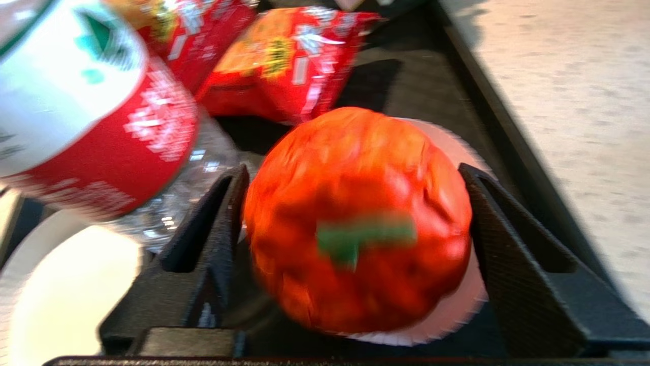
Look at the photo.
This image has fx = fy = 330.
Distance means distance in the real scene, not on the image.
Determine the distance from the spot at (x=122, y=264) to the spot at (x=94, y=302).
roughly 2.5 centimeters
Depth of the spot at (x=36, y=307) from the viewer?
roughly 20.3 centimeters
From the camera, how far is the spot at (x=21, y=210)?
roughly 24.2 centimeters
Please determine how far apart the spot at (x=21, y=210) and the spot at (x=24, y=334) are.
roughly 9.6 centimeters
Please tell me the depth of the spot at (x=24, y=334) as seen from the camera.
roughly 19.4 centimeters
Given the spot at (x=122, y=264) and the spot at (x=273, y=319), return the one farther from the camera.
the spot at (x=122, y=264)
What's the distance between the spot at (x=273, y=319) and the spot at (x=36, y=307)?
roughly 15.8 centimeters
